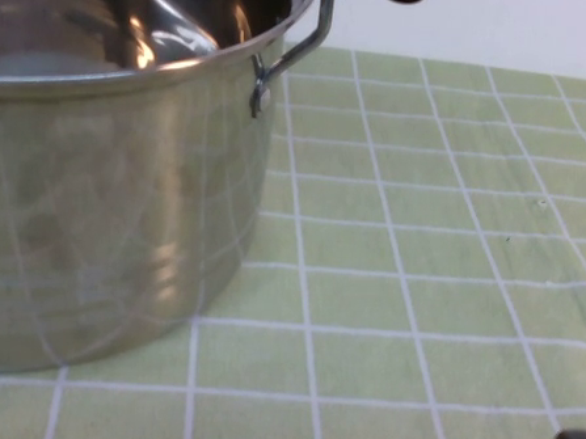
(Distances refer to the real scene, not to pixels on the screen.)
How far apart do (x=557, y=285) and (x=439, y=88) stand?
18.6 centimetres

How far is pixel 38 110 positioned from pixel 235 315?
0.456ft

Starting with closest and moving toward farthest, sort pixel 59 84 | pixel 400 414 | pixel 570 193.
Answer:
pixel 59 84, pixel 400 414, pixel 570 193

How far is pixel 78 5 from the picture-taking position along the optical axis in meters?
0.42

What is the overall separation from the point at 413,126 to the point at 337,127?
0.05 m

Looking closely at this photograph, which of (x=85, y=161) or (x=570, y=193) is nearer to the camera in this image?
(x=85, y=161)

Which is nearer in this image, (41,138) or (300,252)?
(41,138)

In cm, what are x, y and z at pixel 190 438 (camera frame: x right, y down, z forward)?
(-3.7, 8.0, 28.6)

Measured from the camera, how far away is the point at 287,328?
0.34 m

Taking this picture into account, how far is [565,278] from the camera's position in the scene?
393mm

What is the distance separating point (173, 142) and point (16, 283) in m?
0.07

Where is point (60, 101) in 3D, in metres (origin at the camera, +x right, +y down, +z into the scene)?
(-0.066, -0.033, 0.230)

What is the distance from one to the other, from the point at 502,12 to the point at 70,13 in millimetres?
285

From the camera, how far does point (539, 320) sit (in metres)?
0.37

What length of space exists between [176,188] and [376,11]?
1.016 ft

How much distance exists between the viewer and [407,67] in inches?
21.42

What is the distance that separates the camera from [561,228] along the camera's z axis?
425mm

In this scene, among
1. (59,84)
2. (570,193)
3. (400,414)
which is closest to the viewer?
(59,84)

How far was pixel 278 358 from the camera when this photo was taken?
1.059 feet

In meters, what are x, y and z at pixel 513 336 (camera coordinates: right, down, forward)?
(0.099, 0.052, 0.355)

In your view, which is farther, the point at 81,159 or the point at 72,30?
the point at 72,30

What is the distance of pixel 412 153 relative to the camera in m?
0.46

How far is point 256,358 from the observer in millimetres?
321
